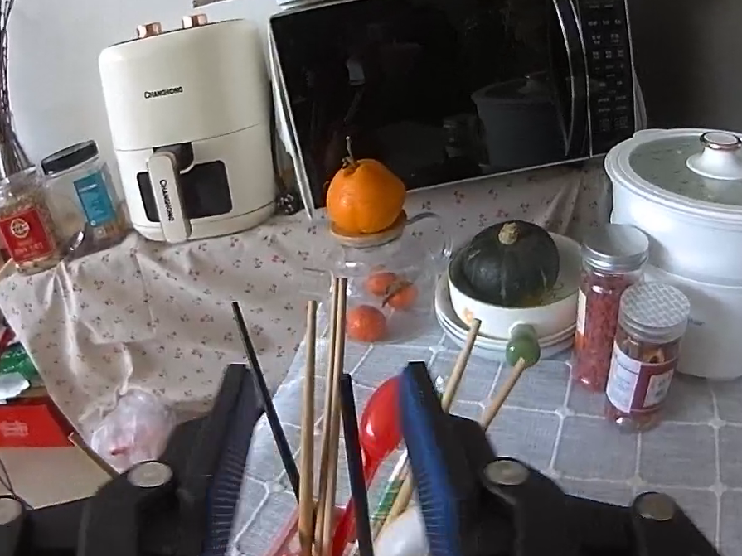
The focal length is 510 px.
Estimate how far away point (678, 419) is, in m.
0.348
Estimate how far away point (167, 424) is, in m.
0.677
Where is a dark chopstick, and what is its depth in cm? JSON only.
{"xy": [286, 452], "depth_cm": 27.7}
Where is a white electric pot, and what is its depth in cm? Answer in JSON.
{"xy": [733, 212], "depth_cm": 29.5}
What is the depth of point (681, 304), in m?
0.316
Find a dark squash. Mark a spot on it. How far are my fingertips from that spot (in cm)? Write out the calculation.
Where the fingertips would meet: pixel (334, 388), depth ≈ 12.9 cm
Dark squash: pixel (507, 264), depth ≈ 46.5 cm
Ahead = object depth - fingertip depth = 46.5 - 12.9 = 33.6 cm
Right of the fingertips ≈ 16.7 cm
Down from the fingertips ≈ -2.0 cm
Total distance = √(ahead² + right² + down²) = √(33.6² + 16.7² + (-2.0)²) = 37.6 cm
